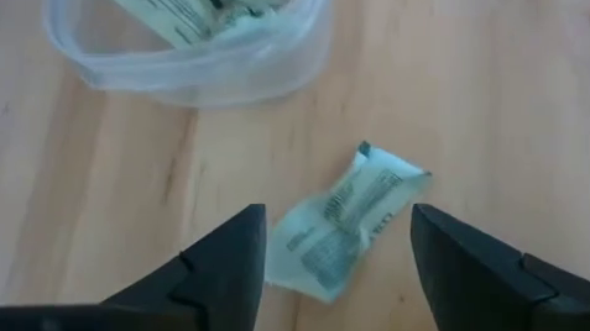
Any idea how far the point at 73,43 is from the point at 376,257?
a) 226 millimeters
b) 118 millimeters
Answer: b
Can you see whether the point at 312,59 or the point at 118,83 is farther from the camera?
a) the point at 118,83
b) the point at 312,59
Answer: b
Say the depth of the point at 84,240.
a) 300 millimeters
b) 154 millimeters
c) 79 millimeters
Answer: b
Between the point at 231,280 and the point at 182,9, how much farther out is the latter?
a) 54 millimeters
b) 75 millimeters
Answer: b
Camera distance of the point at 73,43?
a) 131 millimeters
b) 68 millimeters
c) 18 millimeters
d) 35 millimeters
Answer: a
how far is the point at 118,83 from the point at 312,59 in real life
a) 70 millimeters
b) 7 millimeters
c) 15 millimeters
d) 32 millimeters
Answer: a
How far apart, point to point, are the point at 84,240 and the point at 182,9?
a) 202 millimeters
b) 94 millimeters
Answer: b
